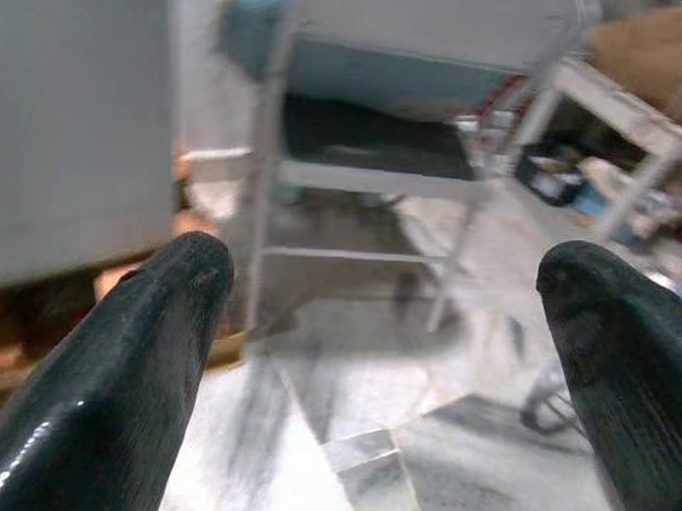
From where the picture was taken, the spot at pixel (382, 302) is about 111.7cm away.
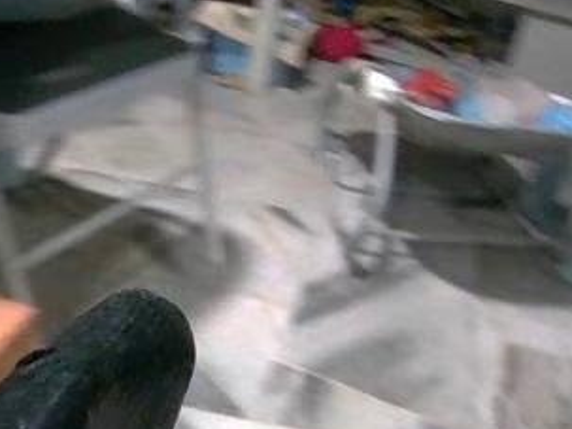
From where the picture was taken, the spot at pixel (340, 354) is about 123.2cm away.
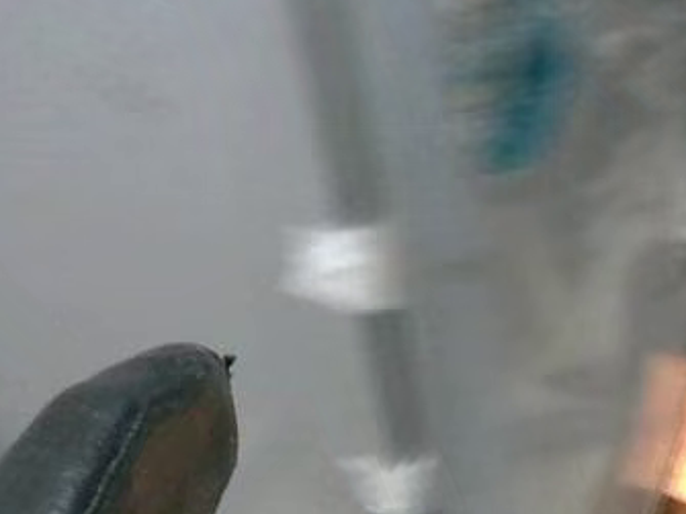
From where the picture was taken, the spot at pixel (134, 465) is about 7.2cm away.
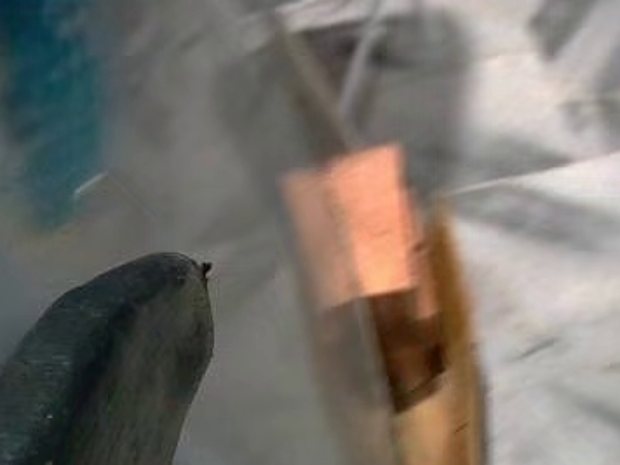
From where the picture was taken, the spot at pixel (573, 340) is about 84.3cm away.
